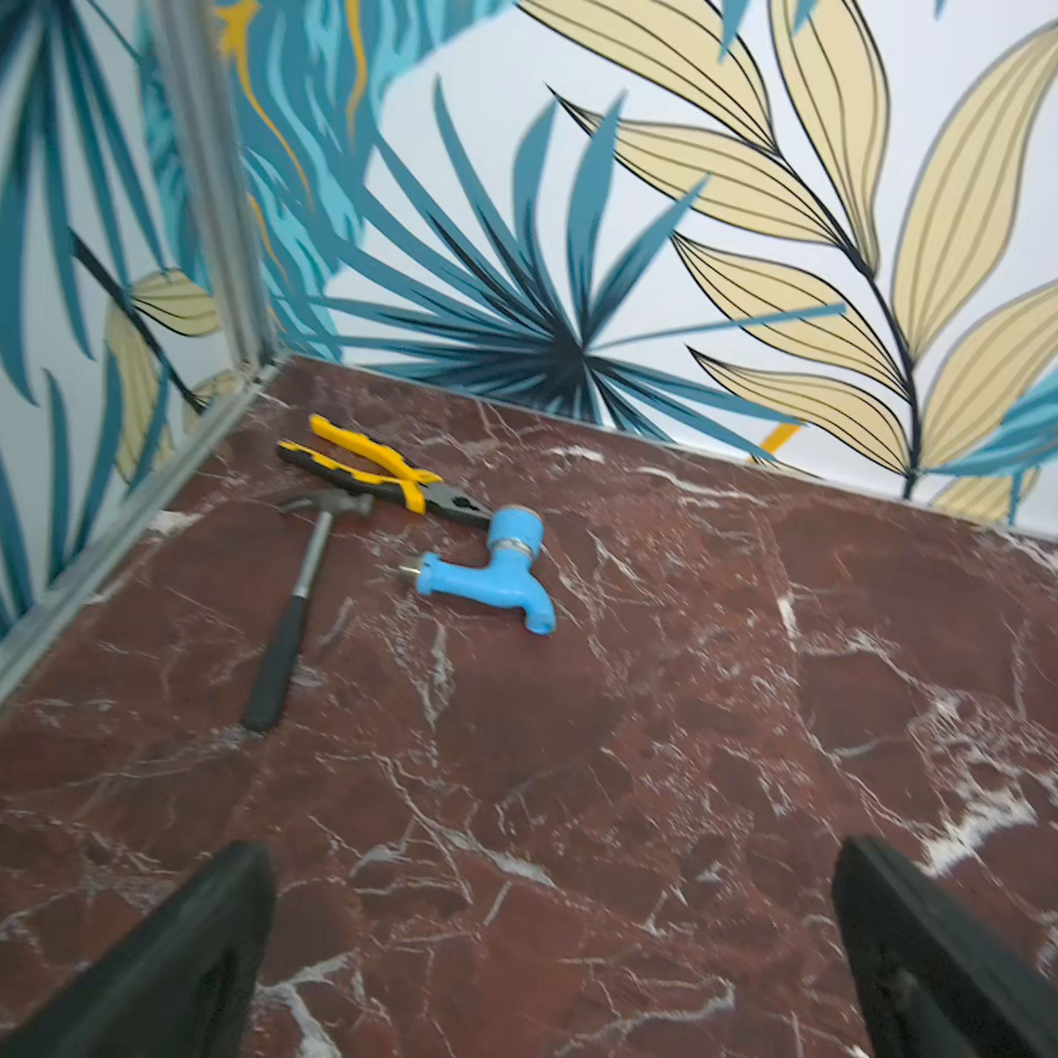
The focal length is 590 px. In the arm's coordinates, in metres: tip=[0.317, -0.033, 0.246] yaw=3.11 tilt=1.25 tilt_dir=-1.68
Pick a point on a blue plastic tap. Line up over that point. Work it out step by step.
Blue plastic tap: at (503, 585)
Spot straight below the gripper: (438, 1045)
Error right in the image ~ 0.013 m
Error up in the image ~ 0.224 m
Image right, in the arm's axes = (cos(yaw), sin(yaw)) = (cos(3.11), sin(3.11)) = (-1.000, 0.032)
Image up, in the arm's axes = (-sin(yaw), cos(yaw)) = (-0.032, -1.000)
Move = error right * image right + error up * image up = 0.013 * (-1.000, 0.032) + 0.224 * (-0.032, -1.000) = (-0.020, -0.224) m
New position = tip + move = (0.317, -0.033) + (-0.020, -0.224) = (0.297, -0.257) m
Distance to move = sqrt((-0.020)**2 + (-0.224)**2) = 0.225 m
Already lined up (within 0.02 m)? 0.225 >= 0.02, so no
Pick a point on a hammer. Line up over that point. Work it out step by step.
Hammer: at (333, 501)
Spot straight below the gripper: (438, 1045)
Error right in the image ~ -0.114 m
Error up in the image ~ 0.286 m
Image right, in the arm's axes = (cos(yaw), sin(yaw)) = (cos(3.11), sin(3.11)) = (-1.000, 0.032)
Image up, in the arm's axes = (-sin(yaw), cos(yaw)) = (-0.032, -1.000)
Move = error right * image right + error up * image up = -0.114 * (-1.000, 0.032) + 0.286 * (-0.032, -1.000) = (0.105, -0.290) m
New position = tip + move = (0.317, -0.033) + (0.105, -0.290) = (0.422, -0.323) m
Distance to move = sqrt(0.105**2 + (-0.290)**2) = 0.308 m
Already lined up (within 0.02 m)? 0.308 >= 0.02, so no
